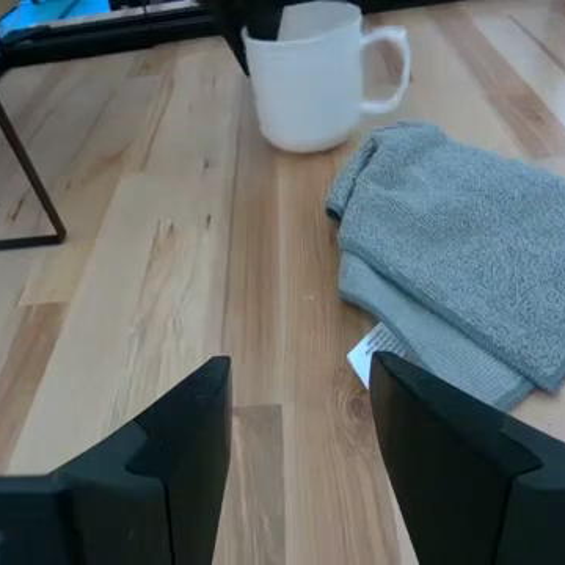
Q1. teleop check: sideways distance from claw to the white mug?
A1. 1 in right

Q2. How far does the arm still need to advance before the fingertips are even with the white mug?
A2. Roughly 11 in

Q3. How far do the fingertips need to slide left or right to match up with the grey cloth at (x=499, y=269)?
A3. 5 in right

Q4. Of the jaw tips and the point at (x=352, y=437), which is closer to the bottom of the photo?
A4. The point at (x=352, y=437)

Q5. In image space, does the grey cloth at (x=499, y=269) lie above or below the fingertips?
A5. Above

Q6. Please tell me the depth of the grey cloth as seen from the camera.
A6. Roughly 11 in

